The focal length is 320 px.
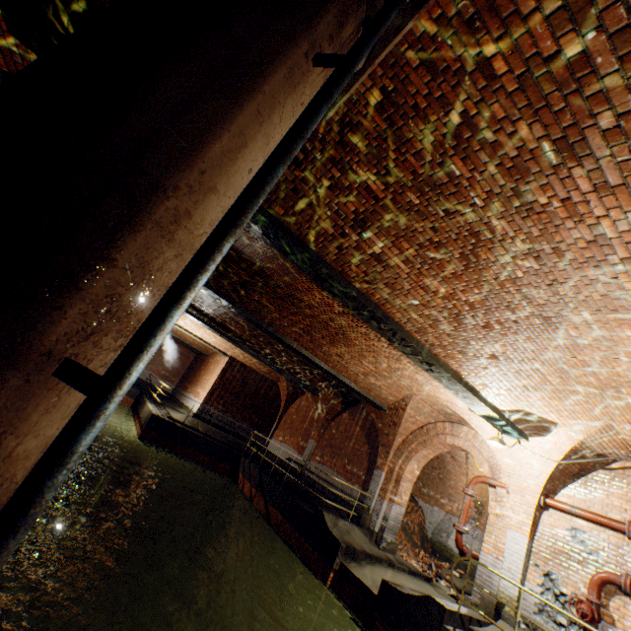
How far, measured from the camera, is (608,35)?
1947mm

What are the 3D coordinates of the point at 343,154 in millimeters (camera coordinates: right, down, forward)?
(332, -1902, 3723)

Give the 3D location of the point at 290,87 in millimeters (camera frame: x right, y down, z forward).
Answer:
(-146, -1321, 1826)

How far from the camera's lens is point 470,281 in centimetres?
462

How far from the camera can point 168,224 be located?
4.55 feet

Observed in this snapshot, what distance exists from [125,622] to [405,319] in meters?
12.9

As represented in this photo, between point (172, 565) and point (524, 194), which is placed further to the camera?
point (172, 565)

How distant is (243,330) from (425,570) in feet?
37.9

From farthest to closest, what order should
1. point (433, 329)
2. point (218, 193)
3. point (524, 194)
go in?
point (433, 329) > point (524, 194) > point (218, 193)

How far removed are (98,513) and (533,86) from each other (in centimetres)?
1827

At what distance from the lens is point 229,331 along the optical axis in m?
14.0

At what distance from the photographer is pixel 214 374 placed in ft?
63.9

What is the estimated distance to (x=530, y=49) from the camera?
2209 mm

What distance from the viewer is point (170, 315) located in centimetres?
118

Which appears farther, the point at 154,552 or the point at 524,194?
the point at 154,552

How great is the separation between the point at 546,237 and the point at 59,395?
4.36m

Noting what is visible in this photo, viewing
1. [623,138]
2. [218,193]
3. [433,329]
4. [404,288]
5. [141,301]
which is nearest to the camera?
[141,301]

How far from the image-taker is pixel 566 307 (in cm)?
424

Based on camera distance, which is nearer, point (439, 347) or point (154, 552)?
point (439, 347)

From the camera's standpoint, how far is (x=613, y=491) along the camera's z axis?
721 centimetres

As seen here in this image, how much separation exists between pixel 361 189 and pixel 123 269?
11.1ft

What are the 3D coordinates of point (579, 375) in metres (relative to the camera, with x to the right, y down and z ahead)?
(4.54, 1.03, 5.43)

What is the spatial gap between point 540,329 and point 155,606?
577 inches
